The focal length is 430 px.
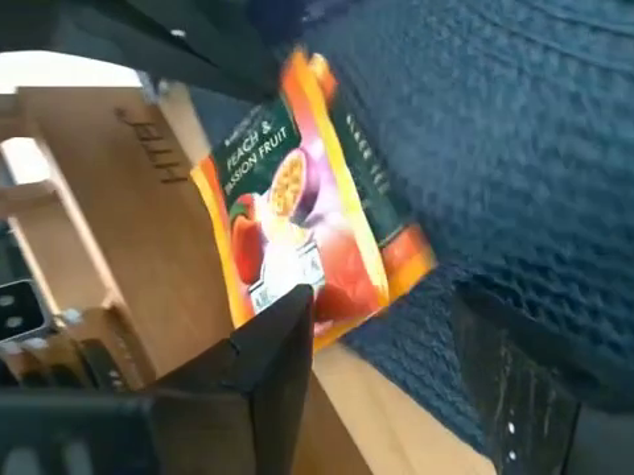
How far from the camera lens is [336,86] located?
112 mm

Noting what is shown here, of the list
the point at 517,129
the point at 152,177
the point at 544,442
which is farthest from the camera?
the point at 152,177

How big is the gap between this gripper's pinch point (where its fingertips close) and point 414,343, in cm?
1.7

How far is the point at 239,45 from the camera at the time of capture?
0.120m

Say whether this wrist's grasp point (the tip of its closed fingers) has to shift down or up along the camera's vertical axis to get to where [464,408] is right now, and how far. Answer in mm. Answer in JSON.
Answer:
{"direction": "down", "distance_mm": 27}

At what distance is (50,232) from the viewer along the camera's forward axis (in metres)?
0.204

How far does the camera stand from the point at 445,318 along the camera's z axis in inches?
4.23

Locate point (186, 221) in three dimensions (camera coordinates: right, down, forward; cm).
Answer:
(-4.8, -0.6, 16.2)

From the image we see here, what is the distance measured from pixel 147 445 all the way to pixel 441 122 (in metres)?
0.085

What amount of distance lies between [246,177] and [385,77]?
5.7 cm

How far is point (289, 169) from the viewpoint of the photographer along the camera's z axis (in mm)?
125

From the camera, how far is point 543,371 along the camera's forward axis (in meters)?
0.064

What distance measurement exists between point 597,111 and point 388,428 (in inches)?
4.23

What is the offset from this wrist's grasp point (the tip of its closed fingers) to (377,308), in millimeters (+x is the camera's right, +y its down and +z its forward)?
(-2, 0, 4)

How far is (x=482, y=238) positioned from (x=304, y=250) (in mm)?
49

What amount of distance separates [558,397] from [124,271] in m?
0.127

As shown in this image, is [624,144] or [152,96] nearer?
[624,144]

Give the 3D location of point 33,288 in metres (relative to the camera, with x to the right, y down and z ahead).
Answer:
(-0.222, 0.040, 0.350)

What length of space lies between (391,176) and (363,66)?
0.028m

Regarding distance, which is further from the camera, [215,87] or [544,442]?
[215,87]

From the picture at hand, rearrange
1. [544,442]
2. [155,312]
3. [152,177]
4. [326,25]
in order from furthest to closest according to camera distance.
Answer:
[152,177]
[155,312]
[326,25]
[544,442]

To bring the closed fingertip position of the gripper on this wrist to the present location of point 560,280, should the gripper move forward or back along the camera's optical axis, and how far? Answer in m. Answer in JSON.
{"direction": "back", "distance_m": 0.023}

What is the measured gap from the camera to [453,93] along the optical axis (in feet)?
0.302

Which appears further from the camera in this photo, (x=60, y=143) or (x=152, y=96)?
(x=152, y=96)

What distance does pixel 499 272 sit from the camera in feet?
0.310

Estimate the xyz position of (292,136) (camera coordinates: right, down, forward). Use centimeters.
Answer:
(-0.7, -2.9, 12.4)

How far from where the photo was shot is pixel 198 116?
162 mm
